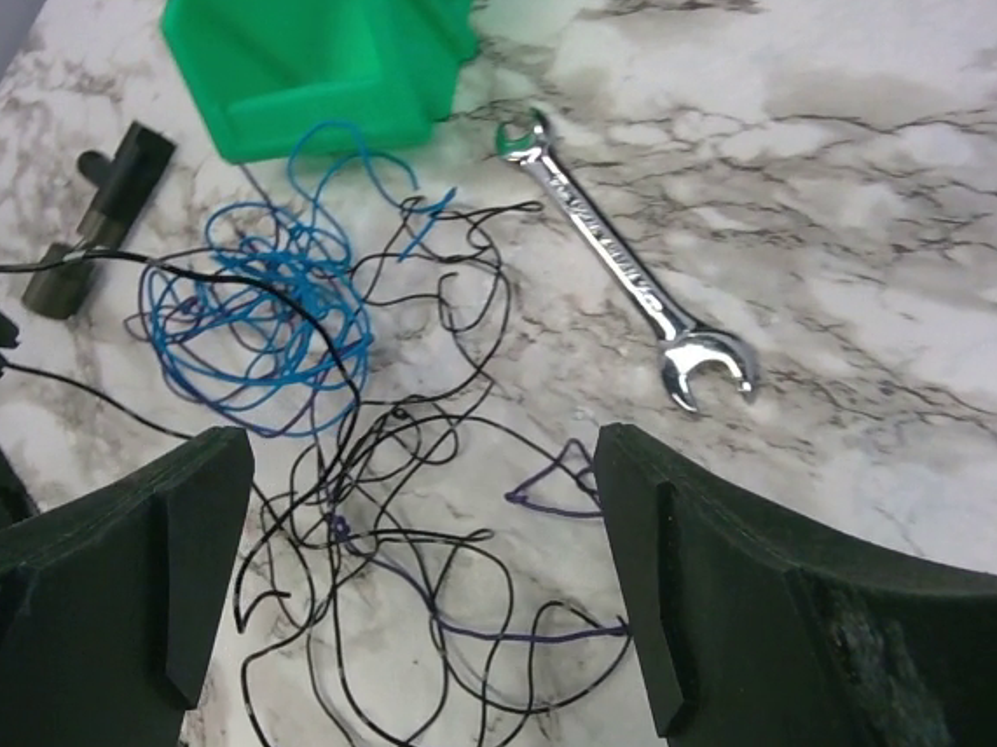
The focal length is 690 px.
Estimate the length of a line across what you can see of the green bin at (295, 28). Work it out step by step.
True size ≈ 13.7 cm
Edge pixels: (168, 45), (475, 45)
Apparent size = 475 - 168 = 307 px
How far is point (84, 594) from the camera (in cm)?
8.1
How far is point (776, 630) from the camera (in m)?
0.068
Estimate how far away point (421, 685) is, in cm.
25.0
